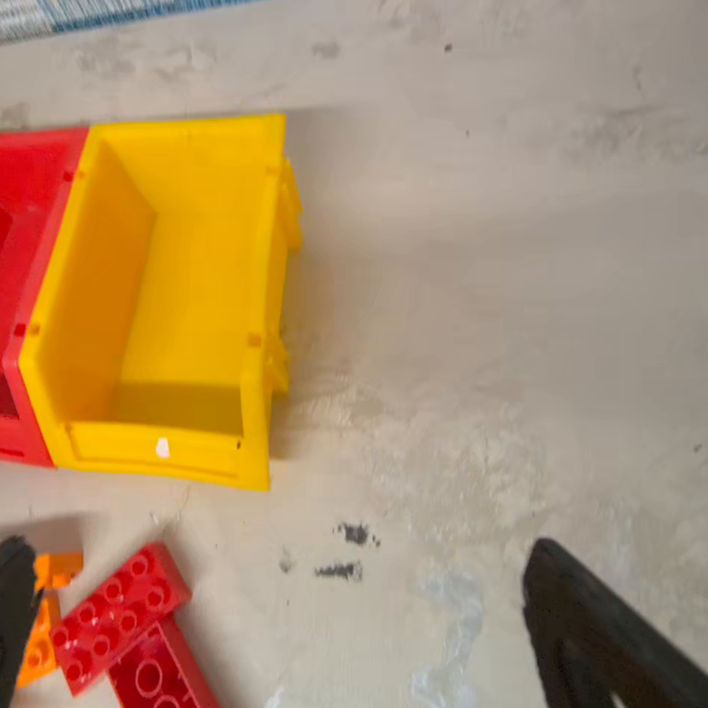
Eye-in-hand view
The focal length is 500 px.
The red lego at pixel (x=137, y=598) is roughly 3.1 centimetres across.
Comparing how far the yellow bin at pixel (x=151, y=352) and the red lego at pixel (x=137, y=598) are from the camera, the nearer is the red lego.
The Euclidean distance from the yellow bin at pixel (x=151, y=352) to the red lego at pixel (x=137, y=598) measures 12.6 centimetres.
